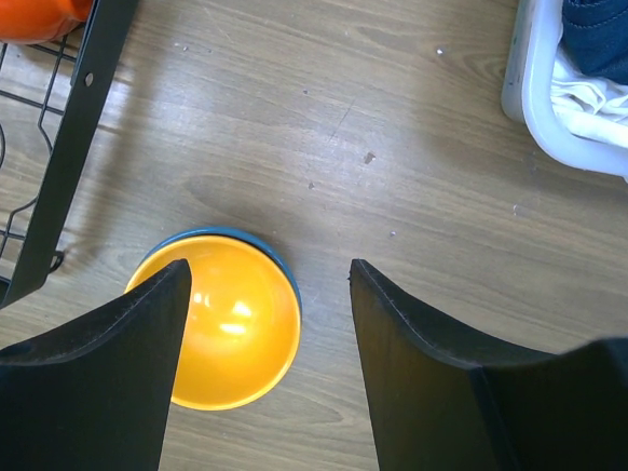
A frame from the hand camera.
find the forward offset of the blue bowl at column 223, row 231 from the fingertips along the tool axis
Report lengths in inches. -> roughly 3.5 inches
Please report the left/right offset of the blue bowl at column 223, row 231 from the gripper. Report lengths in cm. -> 3.3 centimetres to the left
